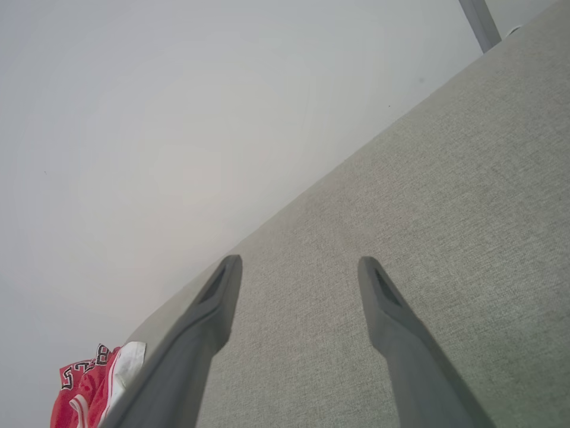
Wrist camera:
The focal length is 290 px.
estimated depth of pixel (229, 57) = 477 mm.
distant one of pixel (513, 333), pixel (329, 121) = Pixel (329, 121).
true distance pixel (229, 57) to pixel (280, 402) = 480 mm.
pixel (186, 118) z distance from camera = 535 mm.
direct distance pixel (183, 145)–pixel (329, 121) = 280 mm.
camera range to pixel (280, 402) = 211 mm.
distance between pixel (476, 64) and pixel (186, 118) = 449 mm.
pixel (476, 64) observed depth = 319 mm.
